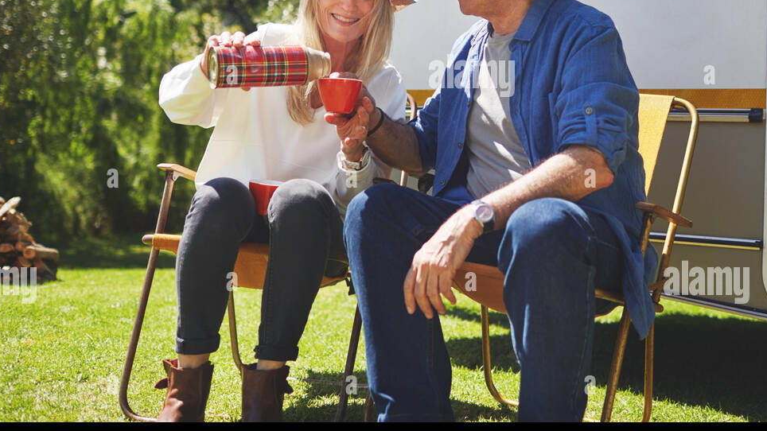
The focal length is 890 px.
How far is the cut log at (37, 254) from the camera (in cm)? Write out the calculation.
Endpoints: (21, 253), (58, 252)
Physical size ~ 24.2 cm
Size in pixels = sqrt((58 - 21)**2 + (253 - 252)**2) = 37 px
Distance from the camera = focal length * physical size / size in pixels = 890 * 24.2 / 37 = 582.1 cm
